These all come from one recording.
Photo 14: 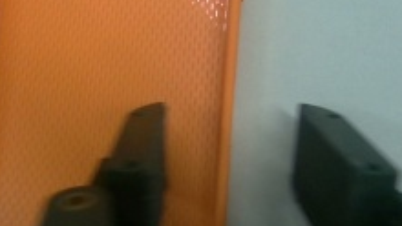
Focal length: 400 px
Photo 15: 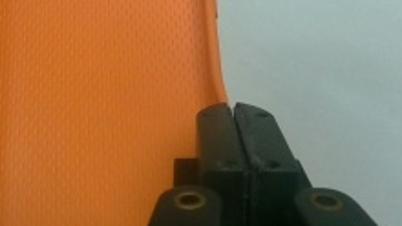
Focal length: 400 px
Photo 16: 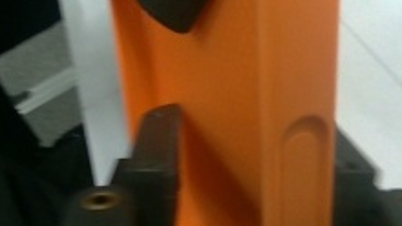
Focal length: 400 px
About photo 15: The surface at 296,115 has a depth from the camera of 0.250 meters.
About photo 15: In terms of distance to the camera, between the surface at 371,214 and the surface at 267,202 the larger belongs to the surface at 371,214.
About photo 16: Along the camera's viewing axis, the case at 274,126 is 0.063 meters out.
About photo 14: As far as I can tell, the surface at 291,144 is 0.110 meters from the camera.
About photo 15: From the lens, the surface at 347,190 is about 0.220 meters away.
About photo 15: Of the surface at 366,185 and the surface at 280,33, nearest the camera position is the surface at 366,185.
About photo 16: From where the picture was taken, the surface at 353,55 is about 0.257 meters away.
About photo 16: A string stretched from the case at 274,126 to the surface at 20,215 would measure 0.294 meters.
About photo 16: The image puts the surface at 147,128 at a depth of 0.101 meters.
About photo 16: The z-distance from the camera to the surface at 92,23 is 0.367 meters.
